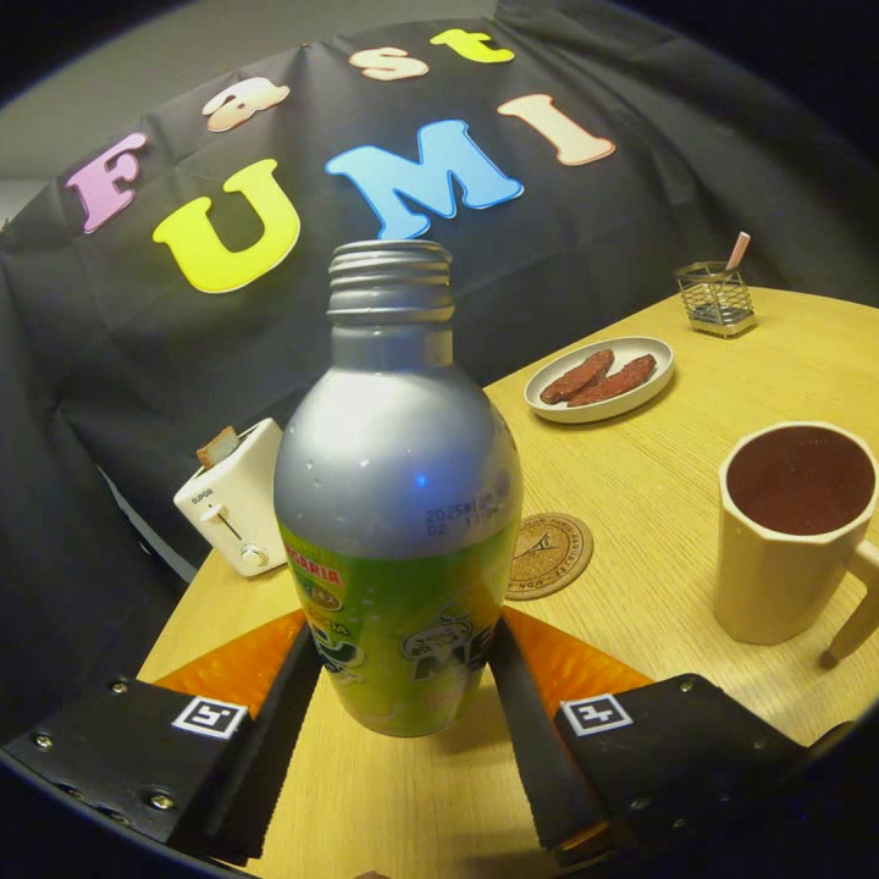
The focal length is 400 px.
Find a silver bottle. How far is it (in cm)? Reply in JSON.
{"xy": [397, 465], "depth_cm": 8.0}
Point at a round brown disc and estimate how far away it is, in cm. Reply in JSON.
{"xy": [554, 545], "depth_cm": 29.9}
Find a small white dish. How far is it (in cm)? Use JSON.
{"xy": [630, 346], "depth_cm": 50.6}
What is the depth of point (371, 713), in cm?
12.3
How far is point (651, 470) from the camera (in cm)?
31.0
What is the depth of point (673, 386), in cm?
39.2
